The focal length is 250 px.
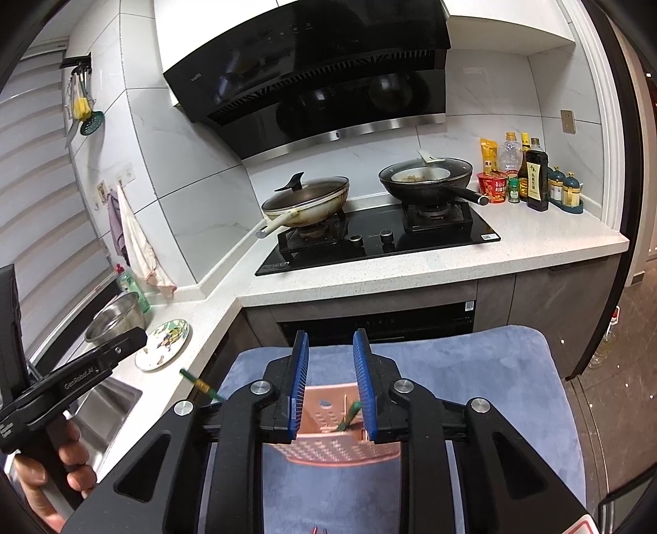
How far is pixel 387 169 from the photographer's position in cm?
84.7

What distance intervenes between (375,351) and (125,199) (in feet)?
2.838

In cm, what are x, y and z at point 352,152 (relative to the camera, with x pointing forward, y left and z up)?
(98.6, -9.4, 52.5)

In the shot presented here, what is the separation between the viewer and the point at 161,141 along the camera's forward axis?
59.3cm

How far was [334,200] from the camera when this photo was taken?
0.784 metres

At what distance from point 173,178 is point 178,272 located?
310 millimetres

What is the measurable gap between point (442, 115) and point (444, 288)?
2.261 ft

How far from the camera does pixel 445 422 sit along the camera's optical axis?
6.5 cm

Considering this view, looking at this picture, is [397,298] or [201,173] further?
[201,173]

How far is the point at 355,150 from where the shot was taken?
98.0cm

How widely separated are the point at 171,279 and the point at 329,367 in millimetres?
632

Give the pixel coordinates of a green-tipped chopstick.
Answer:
[349,417]

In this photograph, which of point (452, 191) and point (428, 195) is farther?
point (428, 195)

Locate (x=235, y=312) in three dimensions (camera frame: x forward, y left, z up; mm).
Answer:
(703, 276, -105)

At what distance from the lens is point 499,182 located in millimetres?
762

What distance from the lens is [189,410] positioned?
0.063 meters

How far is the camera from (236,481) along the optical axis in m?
0.042
